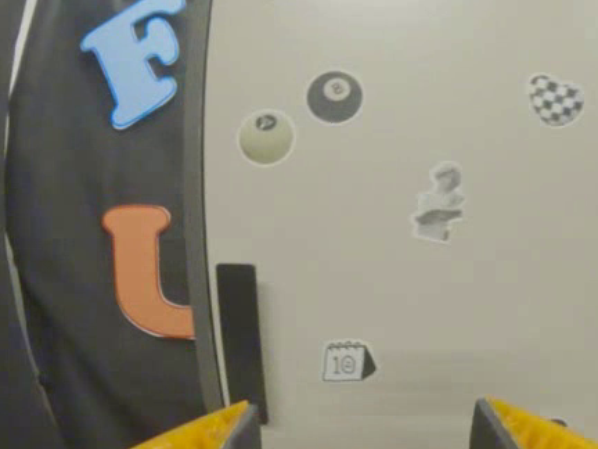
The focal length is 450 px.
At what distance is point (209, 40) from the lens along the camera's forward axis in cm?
37.1

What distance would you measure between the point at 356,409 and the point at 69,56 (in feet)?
3.51

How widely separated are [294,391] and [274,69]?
319 millimetres

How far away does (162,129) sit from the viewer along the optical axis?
89.4 centimetres

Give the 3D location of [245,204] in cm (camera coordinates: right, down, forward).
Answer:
(-4.5, -1.9, 37.1)

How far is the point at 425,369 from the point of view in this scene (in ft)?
1.12

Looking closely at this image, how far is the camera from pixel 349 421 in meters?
0.36

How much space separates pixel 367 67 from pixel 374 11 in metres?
0.06

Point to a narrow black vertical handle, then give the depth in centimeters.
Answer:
[237,338], 37.3 centimeters

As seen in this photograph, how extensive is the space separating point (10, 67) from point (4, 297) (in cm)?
62.5

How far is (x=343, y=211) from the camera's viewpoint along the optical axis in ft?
1.15

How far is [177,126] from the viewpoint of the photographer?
0.89 meters

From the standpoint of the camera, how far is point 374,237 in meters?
0.35

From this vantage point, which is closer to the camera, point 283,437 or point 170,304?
point 283,437

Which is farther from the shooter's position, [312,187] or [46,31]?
[46,31]

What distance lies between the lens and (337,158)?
35.0 centimetres

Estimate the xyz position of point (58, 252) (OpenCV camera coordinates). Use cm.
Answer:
(-54.0, 6.8, 89.1)
